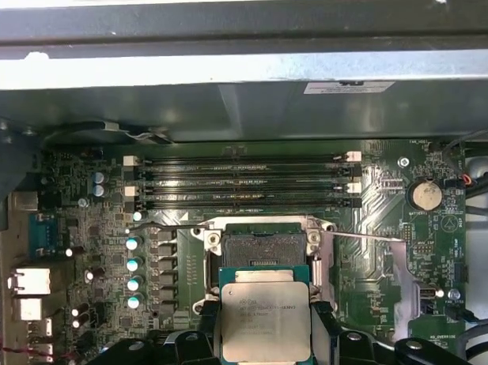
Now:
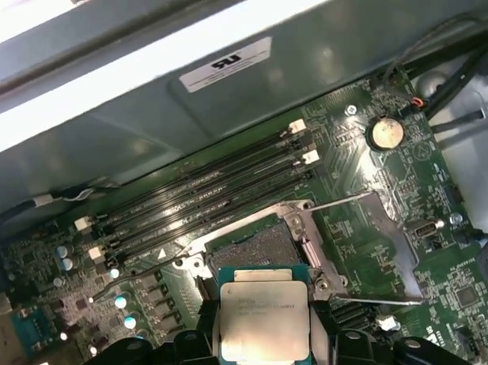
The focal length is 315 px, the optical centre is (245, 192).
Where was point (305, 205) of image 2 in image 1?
[328, 227]
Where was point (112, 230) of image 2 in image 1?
[150, 177]
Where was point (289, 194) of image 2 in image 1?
[319, 212]
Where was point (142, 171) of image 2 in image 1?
[199, 137]
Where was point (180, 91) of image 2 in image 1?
[300, 89]
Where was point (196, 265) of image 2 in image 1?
[212, 239]
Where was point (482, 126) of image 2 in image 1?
out of view
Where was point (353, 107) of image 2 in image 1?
[407, 161]
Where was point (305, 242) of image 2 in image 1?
[316, 259]
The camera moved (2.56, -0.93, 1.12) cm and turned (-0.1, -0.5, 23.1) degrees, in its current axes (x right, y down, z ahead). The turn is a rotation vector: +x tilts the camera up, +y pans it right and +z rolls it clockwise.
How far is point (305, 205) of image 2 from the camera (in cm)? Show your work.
Same point in image 1: (328, 227)
Lens distortion: small
Corrected for the turn = (328, 227) rotated by (0.1, 0.5, -23.1) degrees = (338, 191)
Shift in x = 338 − 305 = 33 px
Pixels from centre = 338 − 245 = 93 px
Depth = (focal length × move right − pixels from centre × move ahead) ÷ shift = (315 × 2.56 − 93 × 1.12) ÷ 33 = (806.4 − 104.16) ÷ 33 = 702.24 ÷ 33 = 21.3 cm
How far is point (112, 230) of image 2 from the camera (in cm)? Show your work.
Same point in image 1: (150, 177)
Lens distortion: small
Corrected for the turn = (150, 177) rotated by (0.1, 0.5, -23.1) degrees = (155, 214)
Shift in x = 155 − 112 = 43 px
Pixels from centre = 155 − 245 = -90 px
Depth = (focal length × move right − pixels from centre × move ahead) ÷ shift = (315 × 2.56 − (-90) × 1.12) ÷ 43 = (806.4 − (-100.8)) ÷ 43 = 907.2 ÷ 43 = 21.1 cm
